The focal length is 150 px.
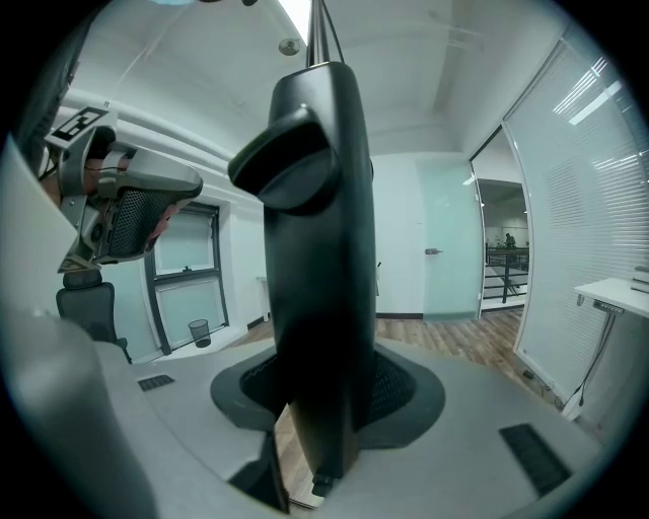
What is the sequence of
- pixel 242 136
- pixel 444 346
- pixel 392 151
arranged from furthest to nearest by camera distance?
pixel 392 151 → pixel 242 136 → pixel 444 346

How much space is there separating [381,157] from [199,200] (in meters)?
2.613

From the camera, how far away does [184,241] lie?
146.5 centimetres

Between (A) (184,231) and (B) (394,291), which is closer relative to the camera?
(A) (184,231)

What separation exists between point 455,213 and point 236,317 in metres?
3.328

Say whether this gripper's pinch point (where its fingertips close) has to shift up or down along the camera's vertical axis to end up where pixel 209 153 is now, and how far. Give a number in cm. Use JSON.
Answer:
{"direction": "up", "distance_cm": 104.3}

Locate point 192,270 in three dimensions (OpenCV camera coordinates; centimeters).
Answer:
(-168.0, 13.6, 156.0)

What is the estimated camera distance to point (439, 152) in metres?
1.675

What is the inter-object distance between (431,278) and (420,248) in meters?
0.443

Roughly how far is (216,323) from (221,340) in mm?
384

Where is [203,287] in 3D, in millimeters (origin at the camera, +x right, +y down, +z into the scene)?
(-1629, 373, 1699)

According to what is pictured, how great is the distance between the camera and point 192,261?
1.575 meters

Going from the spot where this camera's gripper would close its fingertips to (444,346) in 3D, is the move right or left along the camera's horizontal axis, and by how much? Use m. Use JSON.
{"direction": "right", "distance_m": 1.292}

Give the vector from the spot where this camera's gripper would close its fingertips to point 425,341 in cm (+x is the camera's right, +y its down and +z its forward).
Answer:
(115.6, 89.4, 135.8)

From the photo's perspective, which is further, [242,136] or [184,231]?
[242,136]

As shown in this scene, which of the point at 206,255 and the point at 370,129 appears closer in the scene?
the point at 206,255

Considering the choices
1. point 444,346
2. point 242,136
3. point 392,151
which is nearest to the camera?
point 444,346

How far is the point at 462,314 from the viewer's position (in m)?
1.720

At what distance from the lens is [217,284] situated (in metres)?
1.876

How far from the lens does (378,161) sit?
201.7cm

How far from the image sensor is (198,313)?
1.599 metres

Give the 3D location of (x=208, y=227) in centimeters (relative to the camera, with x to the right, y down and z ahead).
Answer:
(-161.3, -43.6, 177.7)

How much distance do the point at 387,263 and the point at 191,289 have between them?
2654mm

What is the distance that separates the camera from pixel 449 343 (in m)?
1.310

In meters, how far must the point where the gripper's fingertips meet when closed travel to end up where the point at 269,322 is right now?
2.541

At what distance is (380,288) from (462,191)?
6.076 feet

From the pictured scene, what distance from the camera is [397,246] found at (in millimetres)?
2023
